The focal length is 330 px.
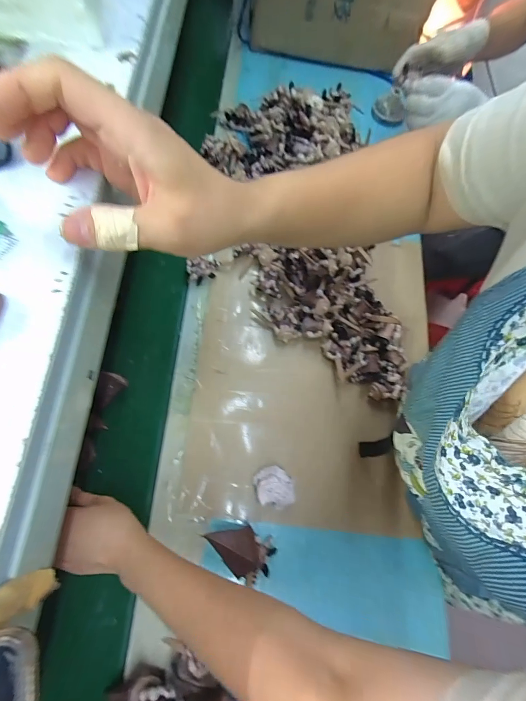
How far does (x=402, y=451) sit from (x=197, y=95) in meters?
0.800

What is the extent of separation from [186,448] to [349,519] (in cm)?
26.8

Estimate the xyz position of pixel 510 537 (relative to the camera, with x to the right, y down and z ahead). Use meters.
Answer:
(0.142, 0.110, 0.195)

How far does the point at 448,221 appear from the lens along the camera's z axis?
1.104 ft

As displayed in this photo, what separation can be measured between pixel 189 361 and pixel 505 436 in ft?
1.452

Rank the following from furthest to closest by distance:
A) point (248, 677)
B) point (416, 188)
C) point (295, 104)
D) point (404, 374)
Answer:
point (295, 104) → point (404, 374) → point (416, 188) → point (248, 677)

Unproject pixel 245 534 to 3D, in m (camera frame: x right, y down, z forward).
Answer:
(-0.026, 0.253, 0.430)

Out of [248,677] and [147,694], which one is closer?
[248,677]

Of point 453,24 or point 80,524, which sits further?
point 453,24

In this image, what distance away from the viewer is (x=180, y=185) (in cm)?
18.1

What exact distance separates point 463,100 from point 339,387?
489mm

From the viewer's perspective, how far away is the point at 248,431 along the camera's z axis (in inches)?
20.69

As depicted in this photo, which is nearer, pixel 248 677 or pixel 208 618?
pixel 248 677

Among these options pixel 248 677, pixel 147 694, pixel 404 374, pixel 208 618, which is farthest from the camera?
pixel 404 374

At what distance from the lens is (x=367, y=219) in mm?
310

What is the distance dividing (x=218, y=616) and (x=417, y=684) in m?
0.156

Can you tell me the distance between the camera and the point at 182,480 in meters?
0.483

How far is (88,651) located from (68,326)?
0.461 m

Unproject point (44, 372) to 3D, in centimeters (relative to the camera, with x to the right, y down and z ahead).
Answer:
(-11.8, 1.3, 17.0)

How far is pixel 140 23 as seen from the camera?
0.283 meters

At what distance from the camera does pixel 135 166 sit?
17.6 cm

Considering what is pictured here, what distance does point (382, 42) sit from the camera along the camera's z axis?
873 mm

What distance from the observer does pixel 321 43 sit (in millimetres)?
859
